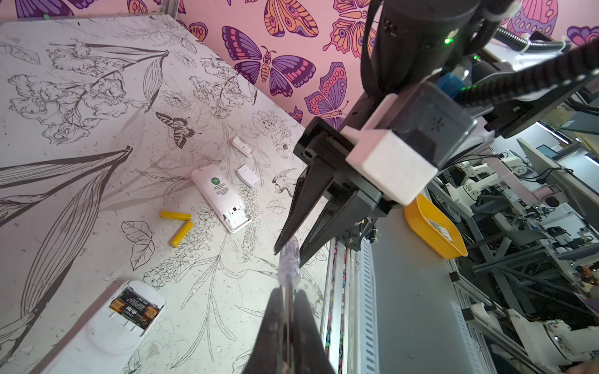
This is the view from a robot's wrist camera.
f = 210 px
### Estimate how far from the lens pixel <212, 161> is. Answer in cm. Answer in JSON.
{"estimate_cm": 43.6}

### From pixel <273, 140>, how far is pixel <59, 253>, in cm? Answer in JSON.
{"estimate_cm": 45.9}

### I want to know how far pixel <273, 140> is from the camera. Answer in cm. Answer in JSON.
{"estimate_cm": 59.6}

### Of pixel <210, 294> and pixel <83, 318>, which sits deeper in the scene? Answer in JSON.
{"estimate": "pixel <210, 294>"}

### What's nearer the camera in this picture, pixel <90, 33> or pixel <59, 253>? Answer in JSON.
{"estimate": "pixel <59, 253>"}

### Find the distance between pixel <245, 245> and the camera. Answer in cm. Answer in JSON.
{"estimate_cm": 37.4}

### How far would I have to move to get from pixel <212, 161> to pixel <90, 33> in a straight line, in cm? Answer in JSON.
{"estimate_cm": 36.1}

